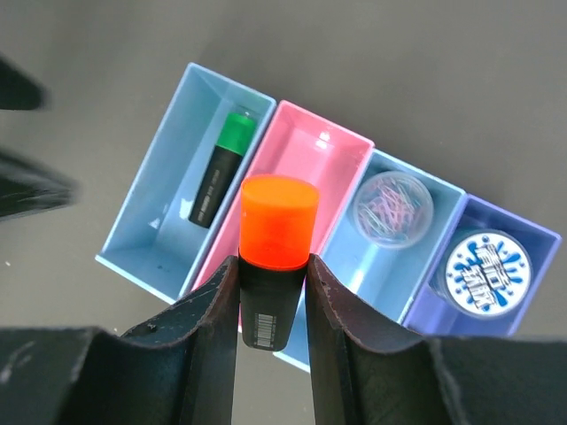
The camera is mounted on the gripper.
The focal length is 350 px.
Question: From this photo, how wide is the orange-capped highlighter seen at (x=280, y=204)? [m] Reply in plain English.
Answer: I'd say 0.026 m.

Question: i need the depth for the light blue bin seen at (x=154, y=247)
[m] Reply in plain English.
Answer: Its depth is about 0.328 m.

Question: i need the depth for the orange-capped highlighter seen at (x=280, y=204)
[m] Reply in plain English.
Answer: 0.118 m or so.

